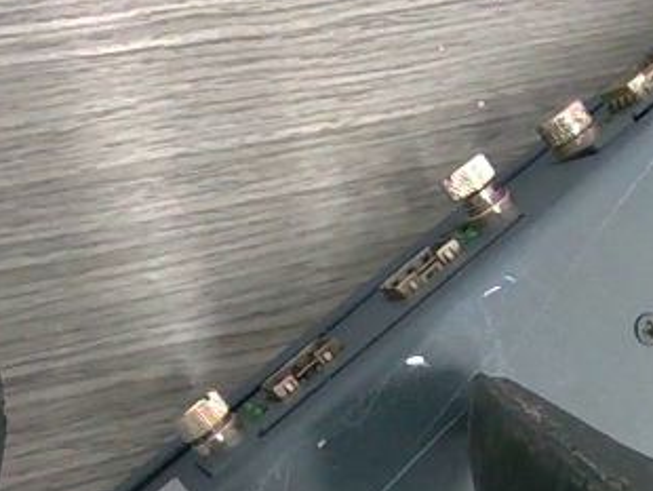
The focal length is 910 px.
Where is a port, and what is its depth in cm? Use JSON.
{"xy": [319, 355], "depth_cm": 16.6}
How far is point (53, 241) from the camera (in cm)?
18.3
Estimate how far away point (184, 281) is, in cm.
18.8
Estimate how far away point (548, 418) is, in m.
0.119
